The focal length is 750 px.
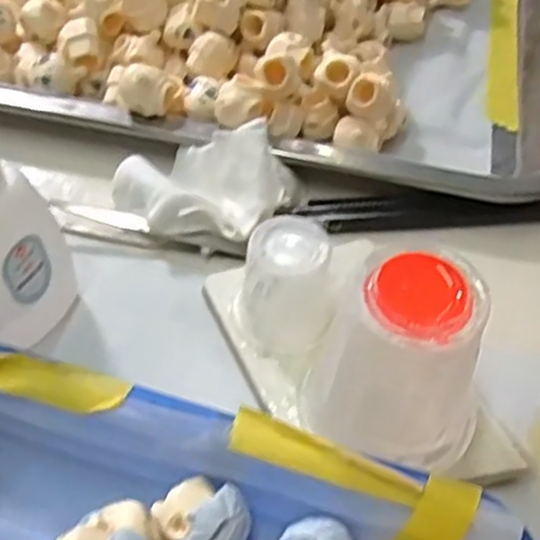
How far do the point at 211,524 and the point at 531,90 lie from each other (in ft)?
0.91

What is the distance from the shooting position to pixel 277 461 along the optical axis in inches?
8.61

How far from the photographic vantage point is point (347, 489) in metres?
0.22

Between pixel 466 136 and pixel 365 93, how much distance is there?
0.06m

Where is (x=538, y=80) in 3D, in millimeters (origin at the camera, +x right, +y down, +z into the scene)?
(137, -97, 385)

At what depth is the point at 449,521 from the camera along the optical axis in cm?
21.2

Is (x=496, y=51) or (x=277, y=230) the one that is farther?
(x=496, y=51)

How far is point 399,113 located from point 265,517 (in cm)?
19.5

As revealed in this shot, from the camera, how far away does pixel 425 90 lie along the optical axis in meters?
0.38

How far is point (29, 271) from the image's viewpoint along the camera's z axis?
25.6 cm

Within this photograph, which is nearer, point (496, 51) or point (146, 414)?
point (146, 414)

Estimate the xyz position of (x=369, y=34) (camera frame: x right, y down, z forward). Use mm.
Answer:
(49, -116, 373)

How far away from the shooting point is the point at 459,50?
40.4 centimetres

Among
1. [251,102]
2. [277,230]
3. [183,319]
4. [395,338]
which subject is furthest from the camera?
[251,102]

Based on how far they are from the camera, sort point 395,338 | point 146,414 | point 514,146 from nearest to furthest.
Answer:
point 395,338
point 146,414
point 514,146

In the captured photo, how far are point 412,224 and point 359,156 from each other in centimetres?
3.7

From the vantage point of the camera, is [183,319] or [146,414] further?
[183,319]

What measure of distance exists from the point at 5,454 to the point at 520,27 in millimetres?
336

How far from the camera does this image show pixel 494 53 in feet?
1.32

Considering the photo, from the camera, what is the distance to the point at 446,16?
41.9cm

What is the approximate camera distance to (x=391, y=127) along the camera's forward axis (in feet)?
1.13

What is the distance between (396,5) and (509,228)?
141mm

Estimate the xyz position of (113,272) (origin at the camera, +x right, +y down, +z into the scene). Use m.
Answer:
(-0.061, 0.001, 0.298)
